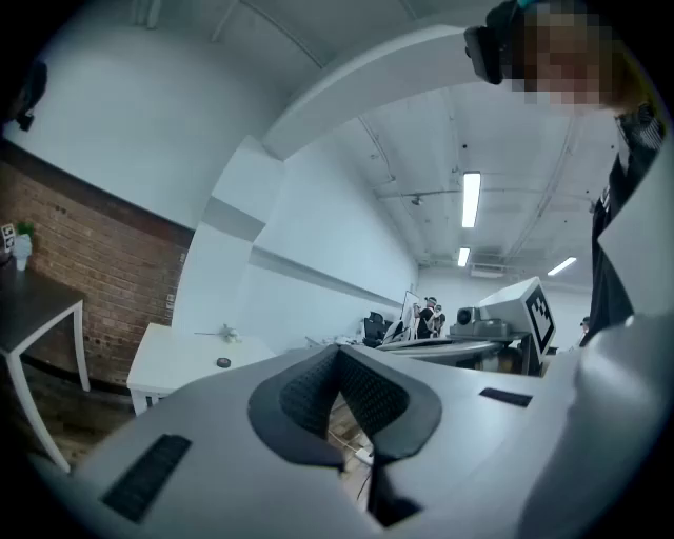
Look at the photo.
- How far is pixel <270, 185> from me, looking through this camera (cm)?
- I'd say 102.1 cm.
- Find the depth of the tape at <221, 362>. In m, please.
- That's 0.628 m.
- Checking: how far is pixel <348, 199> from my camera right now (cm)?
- Depth: 200.3 cm.
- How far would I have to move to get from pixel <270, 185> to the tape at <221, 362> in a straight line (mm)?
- That's roughly 1148 mm.
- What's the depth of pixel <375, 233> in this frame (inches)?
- Maybe 104.4 in.
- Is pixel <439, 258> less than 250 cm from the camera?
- no
